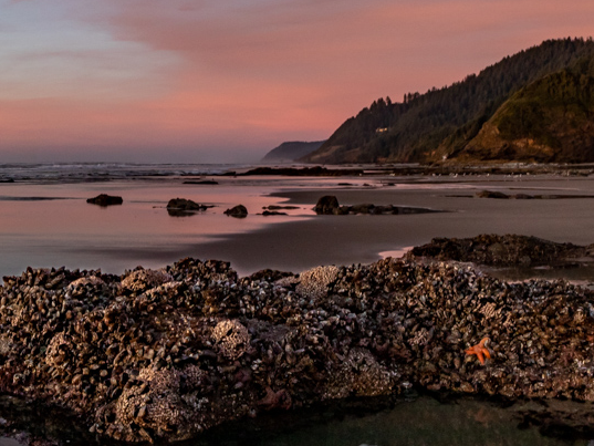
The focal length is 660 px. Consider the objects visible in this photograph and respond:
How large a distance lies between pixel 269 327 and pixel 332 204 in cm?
1704

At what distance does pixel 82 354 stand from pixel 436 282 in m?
3.53

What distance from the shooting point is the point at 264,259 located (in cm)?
1240

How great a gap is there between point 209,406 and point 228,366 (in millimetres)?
396

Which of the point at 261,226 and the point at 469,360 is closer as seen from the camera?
the point at 469,360

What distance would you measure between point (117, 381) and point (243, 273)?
5.80 meters

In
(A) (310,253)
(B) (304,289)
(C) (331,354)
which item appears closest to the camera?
(C) (331,354)

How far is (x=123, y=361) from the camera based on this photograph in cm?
507

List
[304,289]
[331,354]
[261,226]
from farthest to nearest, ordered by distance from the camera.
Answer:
1. [261,226]
2. [304,289]
3. [331,354]

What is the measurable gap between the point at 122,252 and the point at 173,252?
1.03 metres

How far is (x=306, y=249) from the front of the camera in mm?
13640

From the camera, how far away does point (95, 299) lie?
5929 millimetres

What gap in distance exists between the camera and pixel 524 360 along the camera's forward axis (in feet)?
18.8

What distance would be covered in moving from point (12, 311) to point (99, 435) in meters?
2.14

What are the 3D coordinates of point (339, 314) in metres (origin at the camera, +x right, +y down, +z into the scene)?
(0.37, 0.83, 6.05)

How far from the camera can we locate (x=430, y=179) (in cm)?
5494

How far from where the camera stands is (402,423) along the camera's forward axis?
4878 mm

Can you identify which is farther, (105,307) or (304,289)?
(304,289)

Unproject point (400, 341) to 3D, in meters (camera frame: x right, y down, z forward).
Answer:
(0.92, 1.06, 6.02)

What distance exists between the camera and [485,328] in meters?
6.18

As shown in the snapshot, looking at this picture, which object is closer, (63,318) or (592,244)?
(63,318)

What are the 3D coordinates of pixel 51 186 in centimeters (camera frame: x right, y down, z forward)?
(-1579, -233, 4147)

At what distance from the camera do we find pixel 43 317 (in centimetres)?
575
